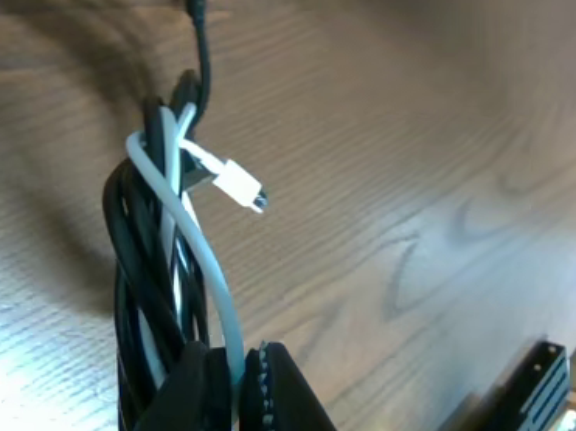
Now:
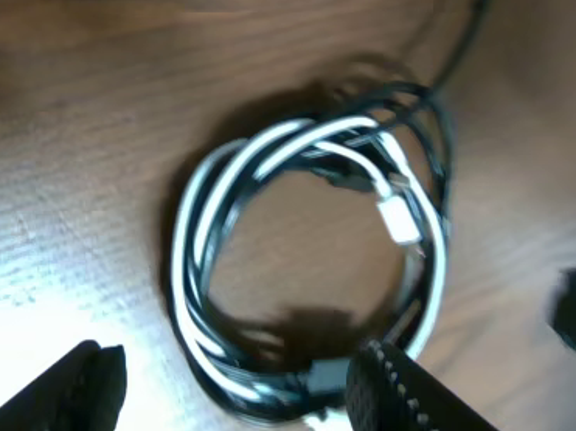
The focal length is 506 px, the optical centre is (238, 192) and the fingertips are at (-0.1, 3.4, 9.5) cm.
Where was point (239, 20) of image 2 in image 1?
[50, 74]
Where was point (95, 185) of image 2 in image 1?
out of view
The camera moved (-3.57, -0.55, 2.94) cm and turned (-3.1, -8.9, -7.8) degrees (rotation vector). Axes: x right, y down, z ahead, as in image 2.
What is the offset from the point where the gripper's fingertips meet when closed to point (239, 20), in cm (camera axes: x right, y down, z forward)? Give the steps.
Match in image 1: (50, 74)
Lens distortion: small
Corrected for the turn = (50, 74) rotated by (3.1, 8.9, 7.8) degrees = (152, 32)
Disparity in x = 152 - 239 = -87 px
Pixels from centre = 152 - 238 = -86 px
Depth = (focal length * move right - pixels from centre * move ahead) / disparity = (506 * (-3.57) - (-86) * 2.94) / (-87) = (-1806.42 - (-252.84)) / (-87) = -1553.58 / (-87) = 17.9 cm
Right of the camera = (x - centre x) * depth / focal length = (239 - 238) * 17.9 / 506 = 0.0 cm
Down from the camera = (y - centre y) * depth / focal length = (20 - 192) * 17.9 / 506 = -6.1 cm
From the fingertips = (right, down, depth) - fingertips = (0.0, -6.1, 17.9) - (-0.1, 3.4, 9.5) = (0.1, -9.5, 8.4) cm
Is that point where the fingertips would close? no
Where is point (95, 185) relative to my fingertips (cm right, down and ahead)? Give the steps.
Match in image 1: out of view, so can't triangulate
Depth: about 16.2 cm
Right of the camera = (x - centre x) * depth / focal length = (95 - 238) * 16.2 / 506 = -4.6 cm
Down from the camera = (y - centre y) * depth / focal length = (185 - 192) * 16.2 / 506 = -0.2 cm
From the fingertips = (right, down, depth) - fingertips = (-4.6, -0.2, 16.2) - (-0.1, 3.4, 9.5) = (-4.5, -3.6, 6.7) cm
Is that point where the fingertips would close? no
